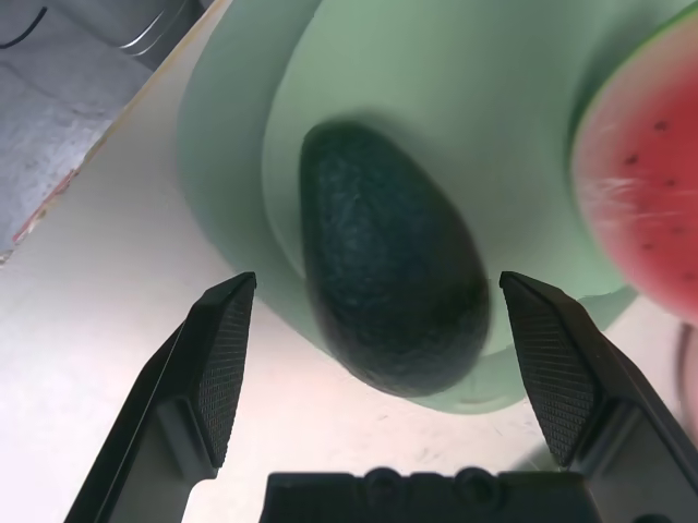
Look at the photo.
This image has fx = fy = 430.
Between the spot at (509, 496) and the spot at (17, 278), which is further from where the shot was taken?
the spot at (17, 278)
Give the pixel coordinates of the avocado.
(393, 271)
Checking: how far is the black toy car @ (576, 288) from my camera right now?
I can't find the black toy car in this picture.
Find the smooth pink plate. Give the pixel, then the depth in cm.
This image doesn't seem to have a smooth pink plate in it.
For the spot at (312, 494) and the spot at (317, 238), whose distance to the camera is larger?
the spot at (317, 238)
